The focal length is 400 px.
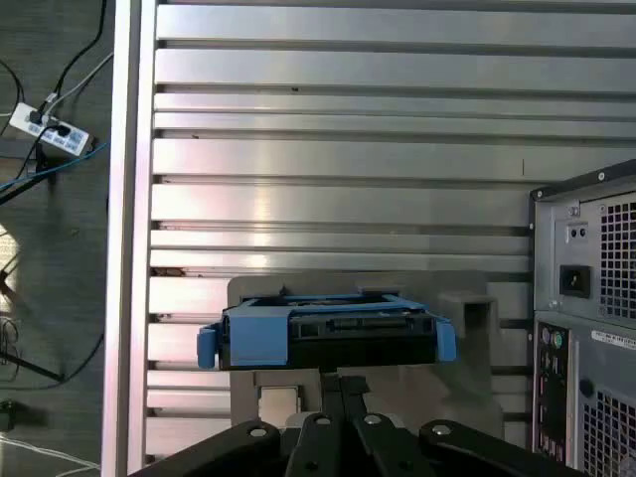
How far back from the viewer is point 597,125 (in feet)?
1.13

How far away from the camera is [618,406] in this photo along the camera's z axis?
0.767 feet

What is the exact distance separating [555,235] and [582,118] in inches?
4.44

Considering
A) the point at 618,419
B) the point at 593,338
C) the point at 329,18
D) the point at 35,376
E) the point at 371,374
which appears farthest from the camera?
the point at 35,376

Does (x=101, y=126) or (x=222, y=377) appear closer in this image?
(x=222, y=377)

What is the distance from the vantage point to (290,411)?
31.4 cm

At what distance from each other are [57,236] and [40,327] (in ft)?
0.91

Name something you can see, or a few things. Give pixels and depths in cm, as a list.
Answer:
- floor (55, 259): 117.0 cm
- white power strip (51, 135): 115.9 cm

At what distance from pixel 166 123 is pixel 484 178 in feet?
0.92

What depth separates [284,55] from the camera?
34.5cm

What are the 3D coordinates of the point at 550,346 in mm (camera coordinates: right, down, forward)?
(182, 80, 304)

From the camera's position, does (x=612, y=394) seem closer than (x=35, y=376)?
Yes

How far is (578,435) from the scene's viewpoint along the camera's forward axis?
26.6 centimetres

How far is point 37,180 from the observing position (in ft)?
3.78

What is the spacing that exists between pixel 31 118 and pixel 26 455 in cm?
99.9

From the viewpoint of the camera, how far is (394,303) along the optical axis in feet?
0.72

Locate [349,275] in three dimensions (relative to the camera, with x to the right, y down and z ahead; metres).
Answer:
(0.028, 0.027, 0.331)

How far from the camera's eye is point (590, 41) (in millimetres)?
346
